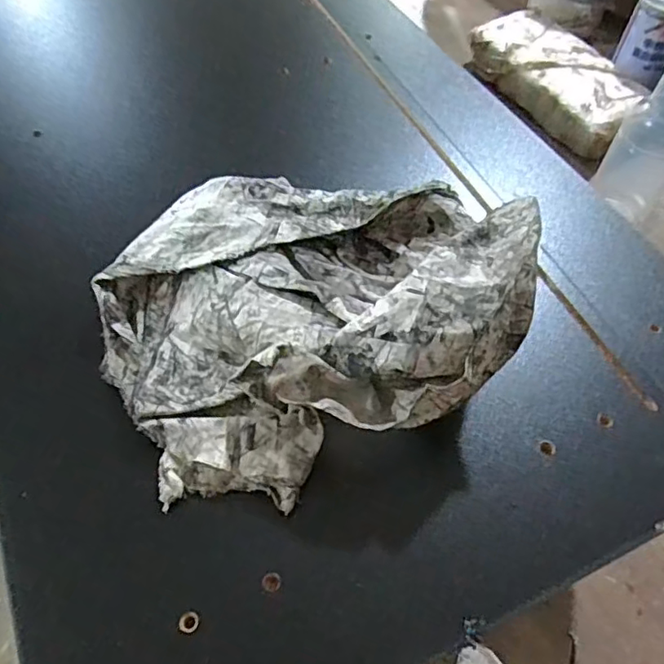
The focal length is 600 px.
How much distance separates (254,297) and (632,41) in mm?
676

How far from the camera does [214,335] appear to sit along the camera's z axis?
0.26 metres

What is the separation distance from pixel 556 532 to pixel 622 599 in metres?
0.26

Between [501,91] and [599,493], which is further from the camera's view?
[501,91]

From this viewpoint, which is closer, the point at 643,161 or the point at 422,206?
the point at 422,206

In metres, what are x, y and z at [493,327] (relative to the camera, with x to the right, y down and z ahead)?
(0.060, -0.002, 0.221)

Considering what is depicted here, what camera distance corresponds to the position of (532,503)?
24.6cm

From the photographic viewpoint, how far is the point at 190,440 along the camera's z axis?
0.24 metres

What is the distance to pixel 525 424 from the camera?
0.26 m

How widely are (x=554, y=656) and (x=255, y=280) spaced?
1.134 feet

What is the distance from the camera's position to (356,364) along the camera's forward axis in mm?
234

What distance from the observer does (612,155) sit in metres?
0.57

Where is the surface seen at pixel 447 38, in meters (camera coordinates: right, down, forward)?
(0.165, -0.420, 0.855)

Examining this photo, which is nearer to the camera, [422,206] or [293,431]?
[293,431]

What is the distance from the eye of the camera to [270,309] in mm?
259

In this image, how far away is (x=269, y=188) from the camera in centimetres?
31.2

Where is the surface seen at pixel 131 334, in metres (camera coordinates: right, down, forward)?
(-0.091, 0.001, 0.273)

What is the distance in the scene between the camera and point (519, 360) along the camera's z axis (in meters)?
0.28

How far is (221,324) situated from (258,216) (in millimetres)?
64

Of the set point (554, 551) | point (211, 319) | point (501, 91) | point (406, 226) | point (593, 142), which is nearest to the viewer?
point (554, 551)

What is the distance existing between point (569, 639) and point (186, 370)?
1.142ft

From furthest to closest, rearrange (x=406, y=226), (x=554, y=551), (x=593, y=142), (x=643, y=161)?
(x=593, y=142)
(x=643, y=161)
(x=406, y=226)
(x=554, y=551)

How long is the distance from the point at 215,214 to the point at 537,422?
0.18m
